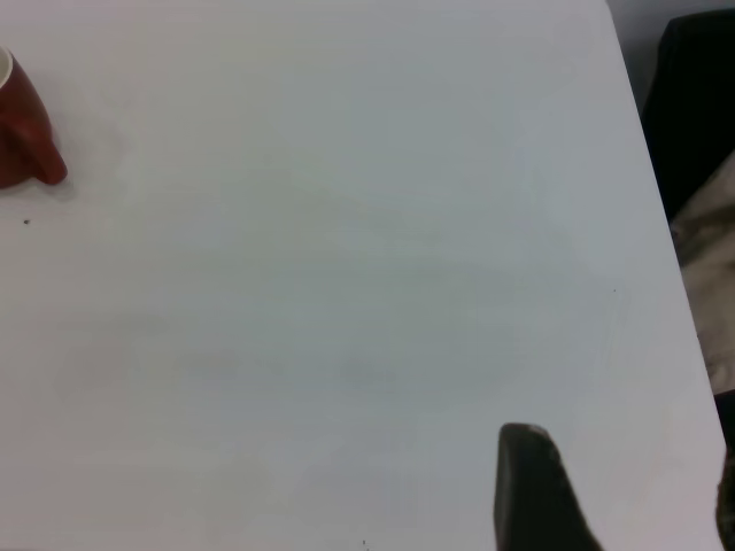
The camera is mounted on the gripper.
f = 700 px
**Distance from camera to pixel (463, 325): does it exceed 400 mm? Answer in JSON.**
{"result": true}

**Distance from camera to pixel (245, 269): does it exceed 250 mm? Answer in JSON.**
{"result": true}

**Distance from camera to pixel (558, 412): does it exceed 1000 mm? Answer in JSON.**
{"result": false}

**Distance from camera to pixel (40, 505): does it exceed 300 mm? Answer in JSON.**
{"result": true}

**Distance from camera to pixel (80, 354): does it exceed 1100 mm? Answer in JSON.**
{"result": false}

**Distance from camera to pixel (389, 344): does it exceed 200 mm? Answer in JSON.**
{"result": true}

